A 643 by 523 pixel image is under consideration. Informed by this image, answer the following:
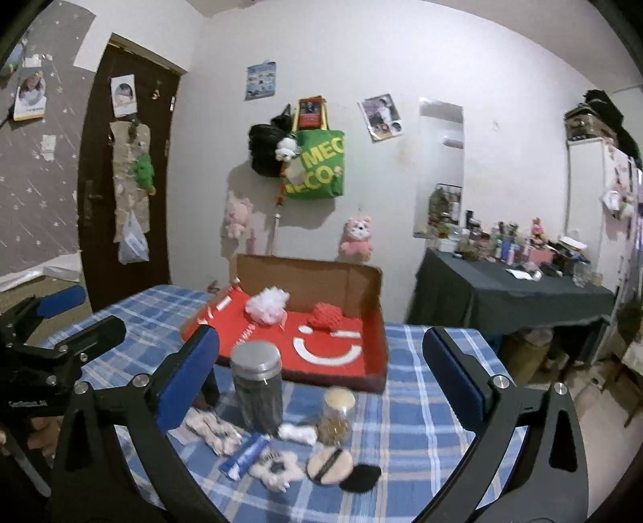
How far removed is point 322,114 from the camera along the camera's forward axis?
1230 millimetres

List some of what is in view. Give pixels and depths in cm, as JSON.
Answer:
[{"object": "dark-draped side table", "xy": [510, 298], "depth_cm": 73.5}, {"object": "shorter gold-lidded jar", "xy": [338, 414], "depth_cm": 23.5}]

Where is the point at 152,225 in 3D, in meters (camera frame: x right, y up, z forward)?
(-1.204, 0.227, 1.486)

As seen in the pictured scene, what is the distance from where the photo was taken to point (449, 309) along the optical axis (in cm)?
93.6

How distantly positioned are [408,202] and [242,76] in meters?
1.399

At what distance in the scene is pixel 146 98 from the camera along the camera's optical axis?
1125 millimetres

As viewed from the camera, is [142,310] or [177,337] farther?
[142,310]

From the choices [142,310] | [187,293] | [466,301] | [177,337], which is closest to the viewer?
[177,337]

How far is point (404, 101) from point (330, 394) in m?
1.554

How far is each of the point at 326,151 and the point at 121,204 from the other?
126.3 centimetres

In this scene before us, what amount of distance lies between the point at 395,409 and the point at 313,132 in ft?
4.092

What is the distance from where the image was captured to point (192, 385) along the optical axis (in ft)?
0.255

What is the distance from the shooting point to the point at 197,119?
1.441 meters

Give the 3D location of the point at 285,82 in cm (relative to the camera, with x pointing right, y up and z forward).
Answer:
(-21.8, 112.1, 130.2)

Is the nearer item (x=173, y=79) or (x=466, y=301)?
(x=466, y=301)

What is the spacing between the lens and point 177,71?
4.223 feet

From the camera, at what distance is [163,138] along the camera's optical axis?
4.678ft

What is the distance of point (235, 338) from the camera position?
1.559ft
